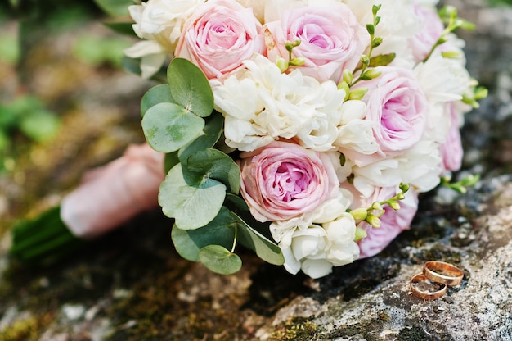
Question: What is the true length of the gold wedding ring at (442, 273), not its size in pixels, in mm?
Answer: From one end to the other, the gold wedding ring at (442, 273) is roughly 20 millimeters.

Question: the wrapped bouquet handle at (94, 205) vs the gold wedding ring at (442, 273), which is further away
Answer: Given the wrapped bouquet handle at (94, 205) and the gold wedding ring at (442, 273), the farther one from the lens is the wrapped bouquet handle.

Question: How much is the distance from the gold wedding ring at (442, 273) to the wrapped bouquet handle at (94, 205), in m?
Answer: Measured in 3D, the distance from the gold wedding ring at (442, 273) to the wrapped bouquet handle at (94, 205) is 0.233 meters.

